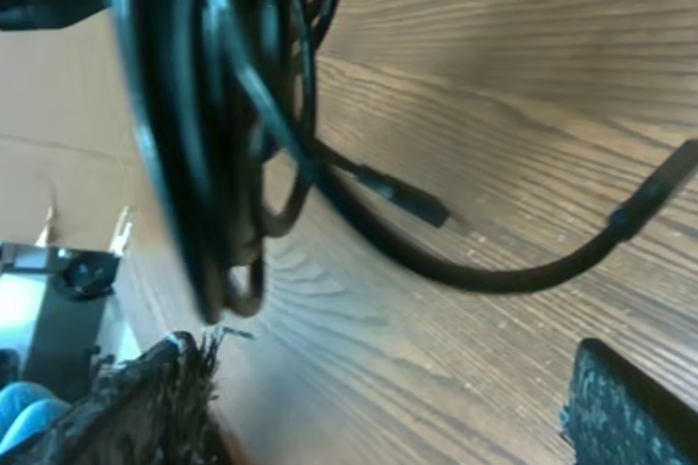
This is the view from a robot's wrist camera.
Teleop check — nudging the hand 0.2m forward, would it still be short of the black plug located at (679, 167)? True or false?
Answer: False.
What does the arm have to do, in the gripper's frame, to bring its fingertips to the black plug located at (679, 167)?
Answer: Right: 121mm, down: 39mm, forward: 155mm.
